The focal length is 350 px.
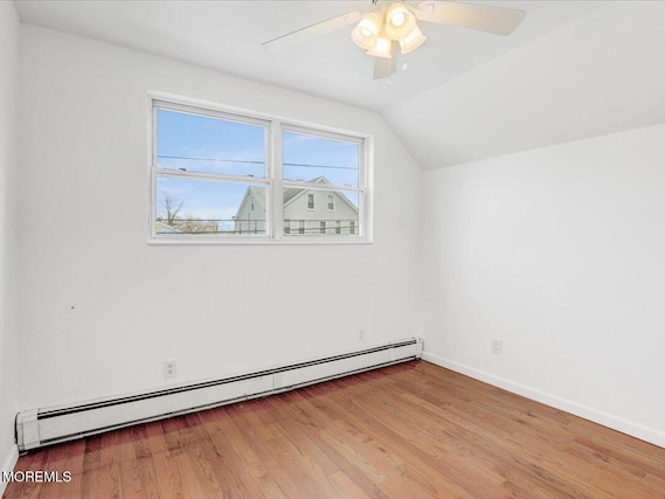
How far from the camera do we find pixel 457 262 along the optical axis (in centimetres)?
358

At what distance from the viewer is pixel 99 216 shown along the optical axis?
90.1 inches

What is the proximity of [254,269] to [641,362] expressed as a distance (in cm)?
280

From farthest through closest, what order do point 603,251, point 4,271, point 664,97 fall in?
point 603,251, point 664,97, point 4,271

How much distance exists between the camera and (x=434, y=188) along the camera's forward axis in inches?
150

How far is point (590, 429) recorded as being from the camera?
2.46 m

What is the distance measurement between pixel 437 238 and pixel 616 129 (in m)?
1.72

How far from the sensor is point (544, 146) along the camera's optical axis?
9.46 feet

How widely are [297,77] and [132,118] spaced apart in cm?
125

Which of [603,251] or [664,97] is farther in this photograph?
[603,251]

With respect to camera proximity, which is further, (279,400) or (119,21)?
(279,400)

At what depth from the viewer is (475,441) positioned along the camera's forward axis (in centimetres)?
230

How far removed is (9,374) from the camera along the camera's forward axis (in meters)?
1.98

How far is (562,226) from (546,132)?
2.41 ft

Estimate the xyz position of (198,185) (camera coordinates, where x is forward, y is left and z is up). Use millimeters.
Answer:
(2758, 1050, 502)

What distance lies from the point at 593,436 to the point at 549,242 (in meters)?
1.39

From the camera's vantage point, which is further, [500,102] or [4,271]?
[500,102]

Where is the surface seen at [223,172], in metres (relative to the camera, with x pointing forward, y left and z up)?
(2.84, 0.87, 0.62)

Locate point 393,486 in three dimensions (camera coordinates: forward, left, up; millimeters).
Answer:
(1860, -318, -1242)

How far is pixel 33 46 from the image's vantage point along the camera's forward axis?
210cm

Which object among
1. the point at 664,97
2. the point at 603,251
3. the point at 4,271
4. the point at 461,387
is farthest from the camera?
the point at 461,387

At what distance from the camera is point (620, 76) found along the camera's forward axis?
7.19 feet

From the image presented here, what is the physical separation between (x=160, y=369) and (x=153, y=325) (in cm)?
33
